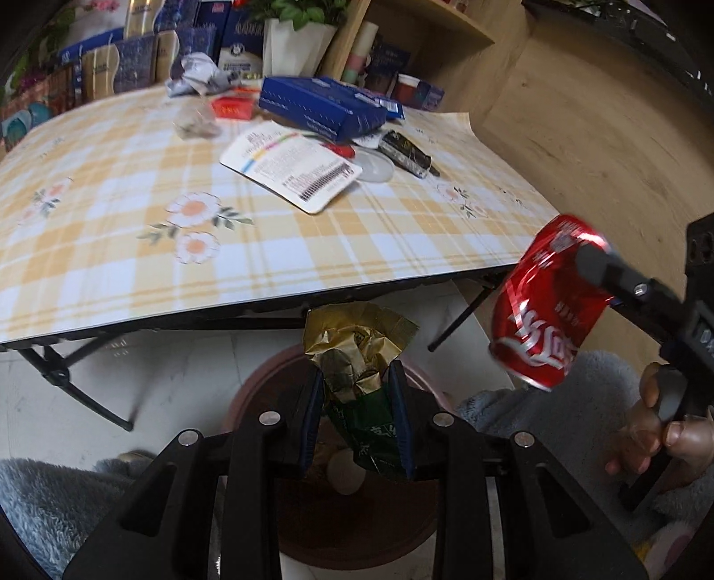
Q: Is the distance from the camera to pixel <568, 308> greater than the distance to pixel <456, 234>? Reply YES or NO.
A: NO
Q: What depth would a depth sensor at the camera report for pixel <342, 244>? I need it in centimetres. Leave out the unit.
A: 17.7
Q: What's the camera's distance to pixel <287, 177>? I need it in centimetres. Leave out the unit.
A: 18.6
